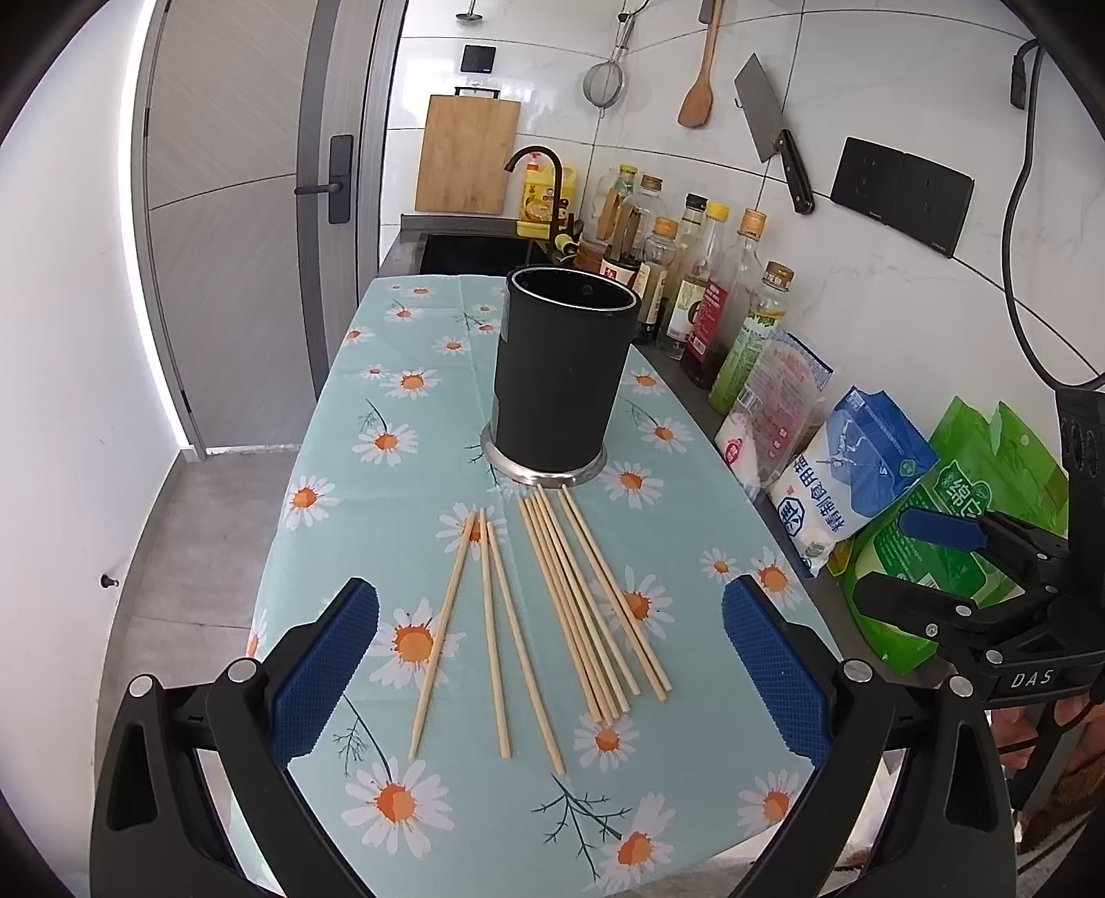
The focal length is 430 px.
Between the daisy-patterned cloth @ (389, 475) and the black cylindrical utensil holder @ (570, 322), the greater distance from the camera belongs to the daisy-patterned cloth.
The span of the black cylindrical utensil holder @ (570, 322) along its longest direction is 19.4 centimeters.
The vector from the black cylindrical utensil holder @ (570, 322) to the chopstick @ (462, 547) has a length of 18.0 centimeters.
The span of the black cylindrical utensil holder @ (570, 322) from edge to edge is 9.8 centimeters.
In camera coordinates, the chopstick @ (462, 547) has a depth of 30.9 centimeters.
